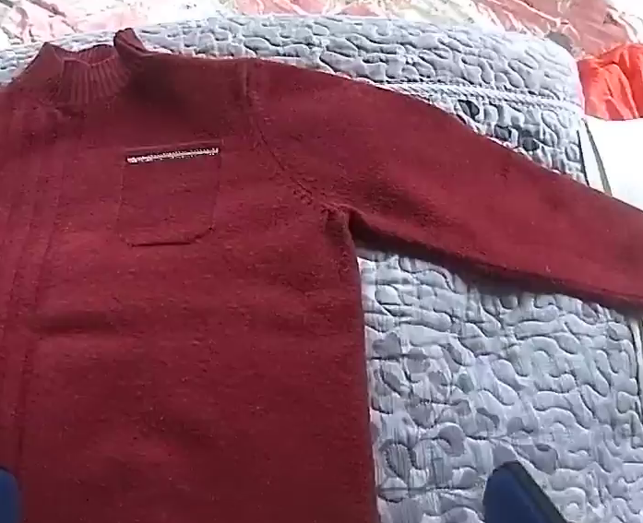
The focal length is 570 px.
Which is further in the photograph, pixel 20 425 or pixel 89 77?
pixel 89 77

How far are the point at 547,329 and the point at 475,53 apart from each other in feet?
1.02

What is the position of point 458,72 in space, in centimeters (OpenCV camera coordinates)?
(15.0, -20.3, 57.3)

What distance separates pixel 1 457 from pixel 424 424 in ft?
1.06

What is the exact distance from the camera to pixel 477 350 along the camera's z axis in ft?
1.51

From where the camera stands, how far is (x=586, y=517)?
404 millimetres

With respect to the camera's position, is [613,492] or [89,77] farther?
[89,77]

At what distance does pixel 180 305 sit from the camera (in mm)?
433

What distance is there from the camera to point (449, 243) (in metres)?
0.49

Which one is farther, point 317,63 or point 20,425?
point 317,63

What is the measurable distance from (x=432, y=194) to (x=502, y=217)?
74mm

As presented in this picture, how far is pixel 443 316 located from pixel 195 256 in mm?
213

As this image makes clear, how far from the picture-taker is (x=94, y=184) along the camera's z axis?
0.49 meters

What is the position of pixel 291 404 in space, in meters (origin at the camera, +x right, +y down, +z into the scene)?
(-0.021, 0.104, 0.404)

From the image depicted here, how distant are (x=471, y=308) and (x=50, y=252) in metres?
0.37

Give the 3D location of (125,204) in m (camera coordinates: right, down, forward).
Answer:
(-0.175, -0.054, 0.485)

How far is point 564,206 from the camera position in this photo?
538 mm

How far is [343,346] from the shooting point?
1.416 ft

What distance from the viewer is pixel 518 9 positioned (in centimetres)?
112.6

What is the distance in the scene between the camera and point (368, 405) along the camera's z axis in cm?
40.8

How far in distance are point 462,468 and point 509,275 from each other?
7.06 inches
